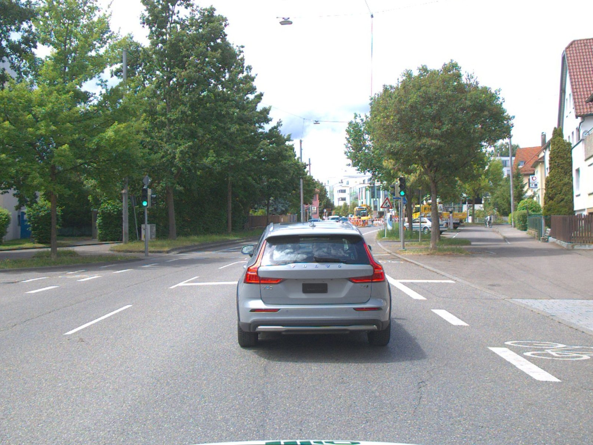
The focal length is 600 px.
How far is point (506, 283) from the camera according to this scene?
14.1 meters

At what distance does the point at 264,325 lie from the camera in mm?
6437

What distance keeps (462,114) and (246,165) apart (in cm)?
2691

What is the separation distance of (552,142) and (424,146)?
21773 millimetres

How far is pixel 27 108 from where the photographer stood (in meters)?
22.7

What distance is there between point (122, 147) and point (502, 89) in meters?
15.0

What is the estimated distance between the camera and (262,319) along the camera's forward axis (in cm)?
642

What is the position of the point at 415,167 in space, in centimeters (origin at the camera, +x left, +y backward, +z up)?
(-619, -3136, 273)

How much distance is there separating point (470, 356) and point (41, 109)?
21.1 meters

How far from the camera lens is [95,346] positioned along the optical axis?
25.2 feet

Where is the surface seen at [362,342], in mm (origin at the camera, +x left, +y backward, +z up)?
(-780, -7076, -1341)

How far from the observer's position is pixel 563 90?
46313mm

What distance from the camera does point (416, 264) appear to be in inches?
776

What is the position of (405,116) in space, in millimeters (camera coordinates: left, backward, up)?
(-4152, -22903, 3853)

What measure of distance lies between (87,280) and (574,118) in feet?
121

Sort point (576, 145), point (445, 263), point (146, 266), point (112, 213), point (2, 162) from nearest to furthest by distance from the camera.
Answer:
point (445, 263) → point (2, 162) → point (146, 266) → point (576, 145) → point (112, 213)

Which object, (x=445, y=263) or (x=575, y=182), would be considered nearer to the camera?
(x=445, y=263)

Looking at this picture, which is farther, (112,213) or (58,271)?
(112,213)

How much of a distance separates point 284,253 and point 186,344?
6.50 ft

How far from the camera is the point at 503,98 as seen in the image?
74.6 feet

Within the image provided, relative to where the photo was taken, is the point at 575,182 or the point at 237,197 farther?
the point at 237,197

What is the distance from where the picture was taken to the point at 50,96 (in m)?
22.4

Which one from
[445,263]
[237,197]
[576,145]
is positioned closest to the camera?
[445,263]
